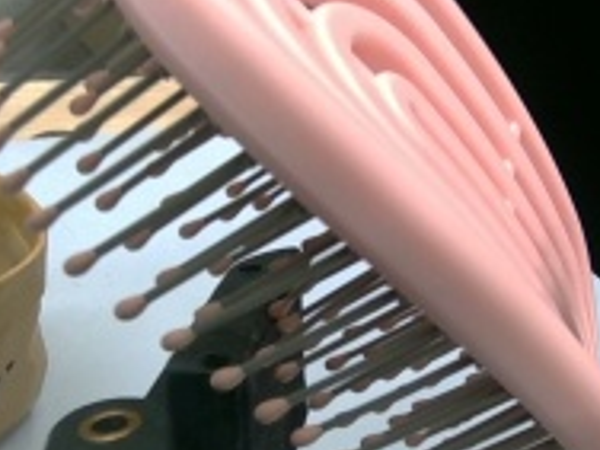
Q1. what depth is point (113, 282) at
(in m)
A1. Roughly 0.331 metres from the viewpoint.

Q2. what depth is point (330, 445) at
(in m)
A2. Roughly 0.284 metres from the viewpoint.

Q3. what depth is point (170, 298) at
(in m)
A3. Roughly 0.331 metres from the viewpoint.

